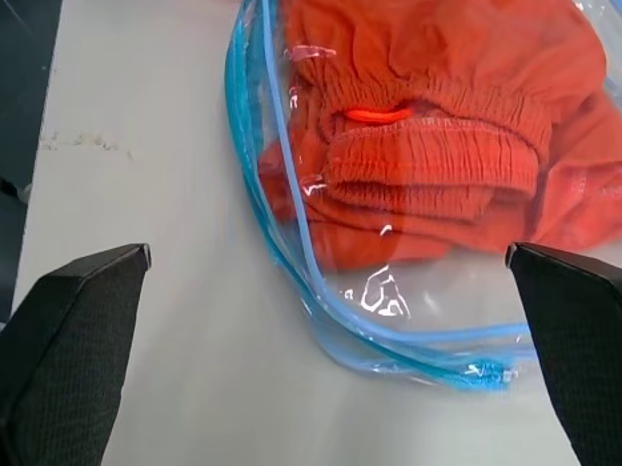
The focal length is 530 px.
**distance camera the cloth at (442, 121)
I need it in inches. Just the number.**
8.8

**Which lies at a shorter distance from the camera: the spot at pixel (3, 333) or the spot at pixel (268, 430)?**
spot at pixel (3, 333)

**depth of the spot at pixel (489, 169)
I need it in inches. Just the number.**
8.8

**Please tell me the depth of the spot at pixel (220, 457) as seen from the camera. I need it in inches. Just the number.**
7.5

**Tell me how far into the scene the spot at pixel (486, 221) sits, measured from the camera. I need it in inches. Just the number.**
8.7

